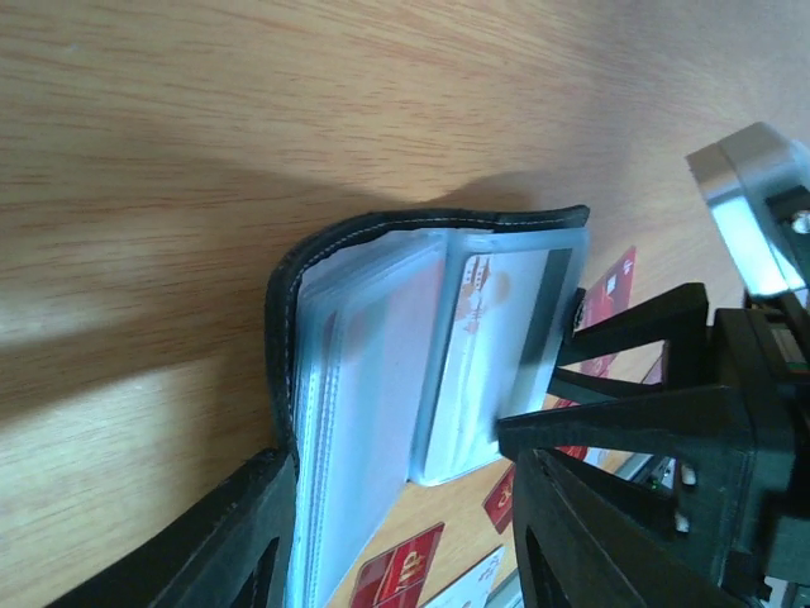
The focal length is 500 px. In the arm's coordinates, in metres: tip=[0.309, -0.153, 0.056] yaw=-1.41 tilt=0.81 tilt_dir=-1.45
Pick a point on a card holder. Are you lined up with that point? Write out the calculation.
Card holder: at (414, 323)
Where the gripper would land if lowered vertically: (319, 411)
Error right in the image ≈ 0.037 m
Error up in the image ≈ 0.005 m
Image right, in the arm's axes = (cos(yaw), sin(yaw)) = (cos(-1.41), sin(-1.41)) = (0.160, -0.987)
Image up, in the arm's axes = (-sin(yaw), cos(yaw)) = (0.987, 0.160)
Move = error right · image right + error up · image up = 0.037 · (0.160, -0.987) + 0.005 · (0.987, 0.160) = (0.011, -0.036) m
Goal = tip + move = (0.309, -0.153) + (0.011, -0.036) = (0.320, -0.189) m
Distance to move = √(0.011² + (-0.036)²) = 0.038 m
Lined up (within 0.02 m)? 0.038 ≥ 0.02, so no
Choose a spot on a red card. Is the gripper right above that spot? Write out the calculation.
Red card: at (389, 579)
Where the gripper would land if lowered vertically: (319, 411)
Error right in the image ≈ 0.041 m
Error up in the image ≈ -0.130 m
Image right, in the arm's axes = (cos(yaw), sin(yaw)) = (cos(-1.41), sin(-1.41)) = (0.160, -0.987)
Image up, in the arm's axes = (-sin(yaw), cos(yaw)) = (0.987, 0.160)
Move = error right · image right + error up · image up = 0.041 · (0.160, -0.987) + (-0.130) · (0.987, 0.160) = (-0.122, -0.061) m
Goal = tip + move = (0.309, -0.153) + (-0.122, -0.061) = (0.187, -0.214) m
Distance to move = √((-0.122)² + (-0.061)²) = 0.136 m
Lined up (within 0.02 m)? 0.136 ≥ 0.02, so no
